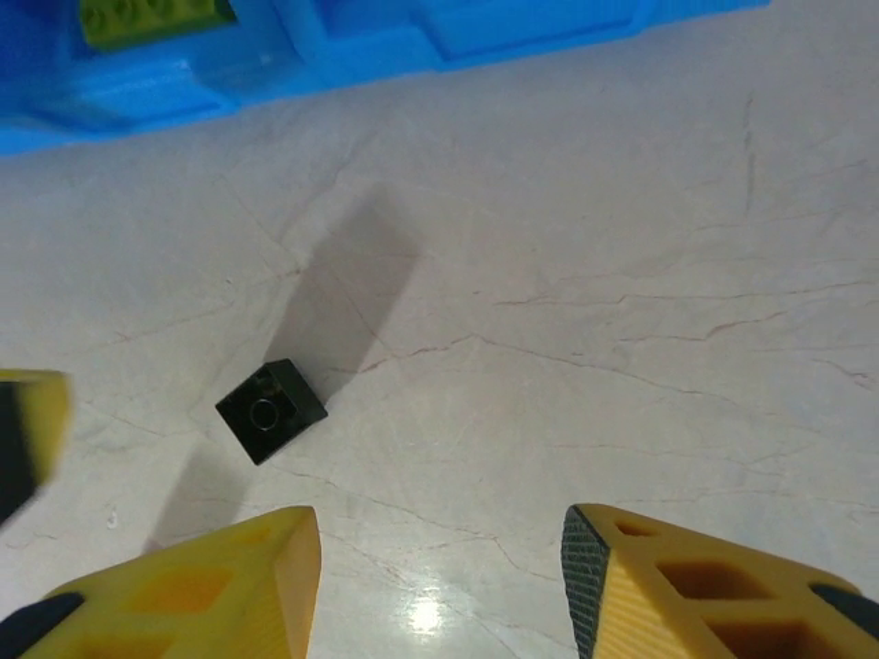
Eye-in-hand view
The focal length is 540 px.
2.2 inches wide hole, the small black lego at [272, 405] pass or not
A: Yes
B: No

A: Yes

